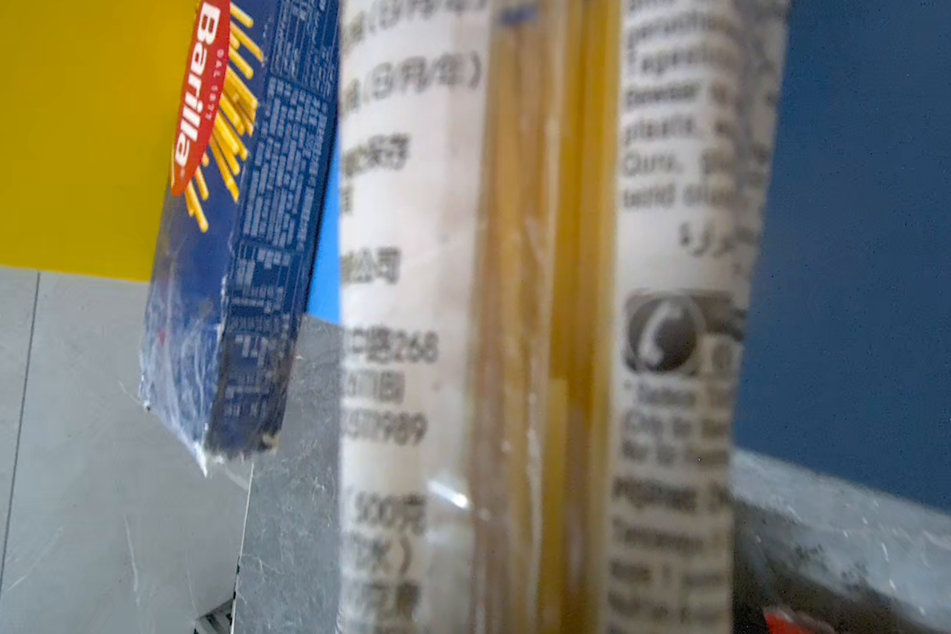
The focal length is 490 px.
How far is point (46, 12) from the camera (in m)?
0.185
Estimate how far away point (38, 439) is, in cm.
46.8
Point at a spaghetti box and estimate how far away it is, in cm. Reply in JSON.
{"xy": [253, 130], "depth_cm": 18.4}
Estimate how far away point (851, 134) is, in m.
0.096
